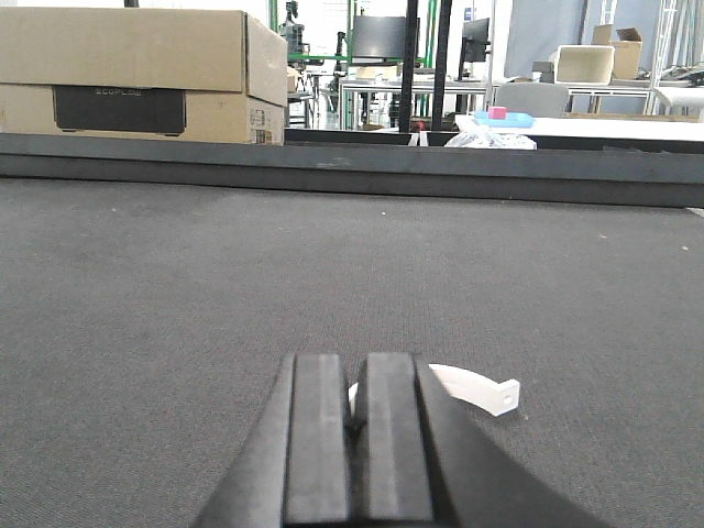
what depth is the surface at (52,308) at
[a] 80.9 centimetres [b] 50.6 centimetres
[b] 50.6 centimetres

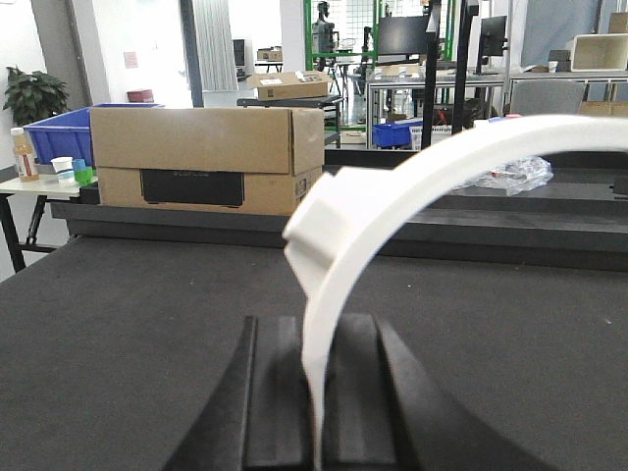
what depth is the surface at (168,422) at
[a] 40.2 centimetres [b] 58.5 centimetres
[b] 58.5 centimetres

